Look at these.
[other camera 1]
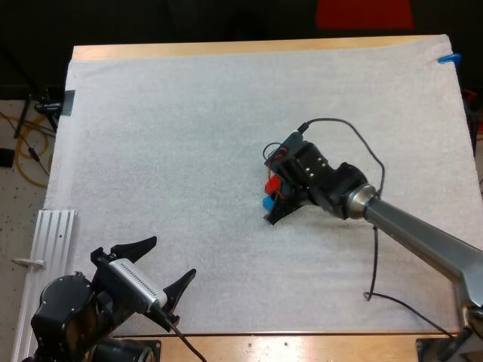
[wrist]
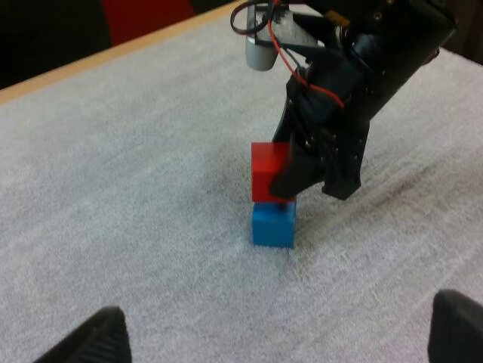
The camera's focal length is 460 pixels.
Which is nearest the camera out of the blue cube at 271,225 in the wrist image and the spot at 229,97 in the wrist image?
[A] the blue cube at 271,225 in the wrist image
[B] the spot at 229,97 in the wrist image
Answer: [A] the blue cube at 271,225 in the wrist image
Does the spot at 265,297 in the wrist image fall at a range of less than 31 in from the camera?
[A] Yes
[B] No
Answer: [A] Yes
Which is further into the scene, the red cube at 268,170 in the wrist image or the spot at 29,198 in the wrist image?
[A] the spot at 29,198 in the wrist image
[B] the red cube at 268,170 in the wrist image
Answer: [A] the spot at 29,198 in the wrist image
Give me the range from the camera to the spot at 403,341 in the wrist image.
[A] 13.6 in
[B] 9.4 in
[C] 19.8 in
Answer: [A] 13.6 in
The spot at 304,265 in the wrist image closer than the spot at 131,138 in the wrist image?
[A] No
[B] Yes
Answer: [B] Yes
